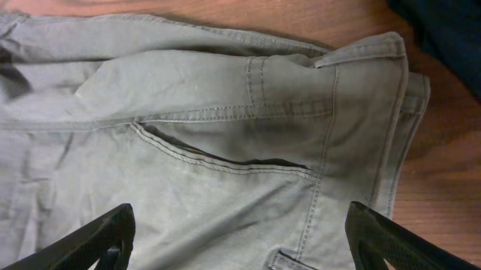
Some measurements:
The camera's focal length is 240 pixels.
offset to the navy garment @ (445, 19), gripper frame (centimetres) ... 13.5 to the right; 7.3 up; 10.4 forward
